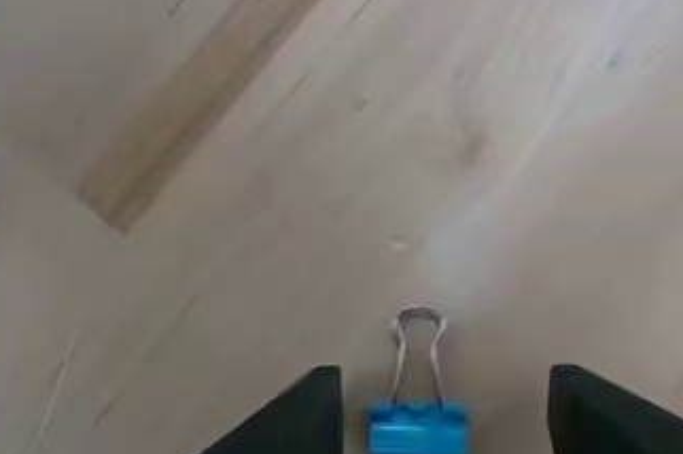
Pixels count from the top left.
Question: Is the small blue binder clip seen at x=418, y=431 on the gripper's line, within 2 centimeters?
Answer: Yes

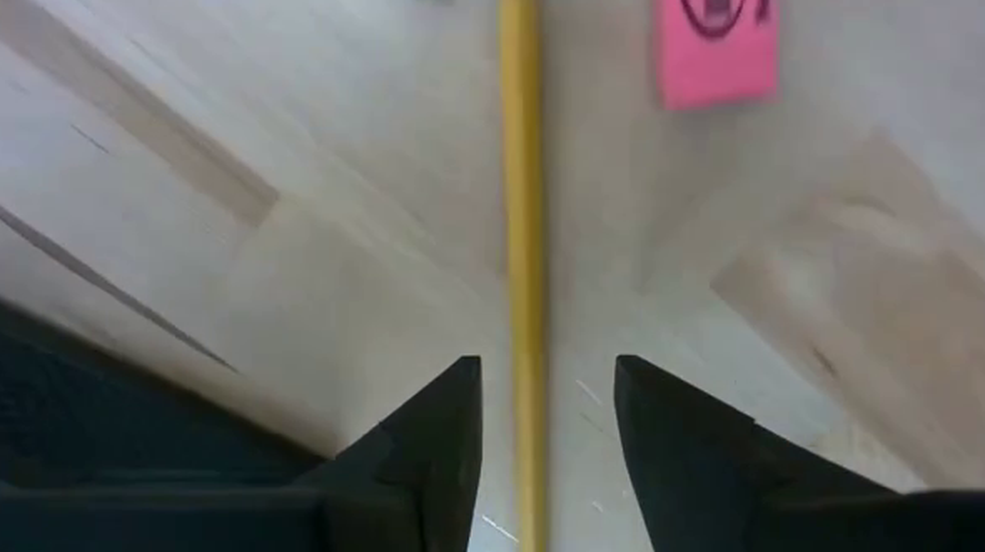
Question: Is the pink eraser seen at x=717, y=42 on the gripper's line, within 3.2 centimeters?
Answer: No

